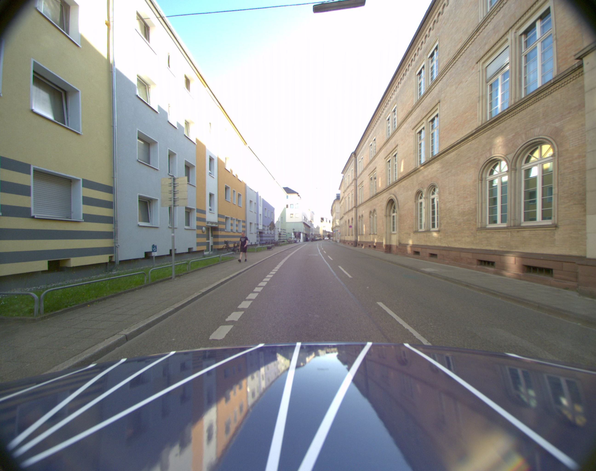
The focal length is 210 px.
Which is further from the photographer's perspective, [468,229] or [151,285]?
[468,229]

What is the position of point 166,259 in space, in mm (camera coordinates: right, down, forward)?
(-6984, 1128, 11025)

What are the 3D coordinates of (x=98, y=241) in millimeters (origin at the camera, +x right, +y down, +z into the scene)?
(-6953, 125, 7239)

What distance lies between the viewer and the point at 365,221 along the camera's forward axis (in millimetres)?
26469

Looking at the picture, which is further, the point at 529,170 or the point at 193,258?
the point at 193,258

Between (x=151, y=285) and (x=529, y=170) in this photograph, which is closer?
(x=151, y=285)

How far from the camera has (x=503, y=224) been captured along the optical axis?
8.00 metres

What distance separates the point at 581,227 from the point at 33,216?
1456 centimetres

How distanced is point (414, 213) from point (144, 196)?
15.4 meters

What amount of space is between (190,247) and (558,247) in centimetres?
1567

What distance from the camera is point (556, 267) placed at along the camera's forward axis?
589cm

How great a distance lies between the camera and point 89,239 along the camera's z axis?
693 cm

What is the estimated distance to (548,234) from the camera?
619 cm

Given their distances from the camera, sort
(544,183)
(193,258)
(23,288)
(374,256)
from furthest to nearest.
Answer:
(374,256), (193,258), (544,183), (23,288)

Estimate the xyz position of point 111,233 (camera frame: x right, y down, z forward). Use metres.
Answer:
(-6.94, -0.17, 7.74)

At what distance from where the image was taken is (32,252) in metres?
5.47

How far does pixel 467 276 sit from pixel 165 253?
13.8m

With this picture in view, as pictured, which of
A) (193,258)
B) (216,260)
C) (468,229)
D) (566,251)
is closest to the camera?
(566,251)

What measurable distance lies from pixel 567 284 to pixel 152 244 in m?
14.7

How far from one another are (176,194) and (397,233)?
50.6 ft

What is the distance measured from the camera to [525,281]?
6.72 meters

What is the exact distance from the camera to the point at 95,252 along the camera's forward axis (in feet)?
23.4

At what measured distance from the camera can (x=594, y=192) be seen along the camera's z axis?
16.0ft
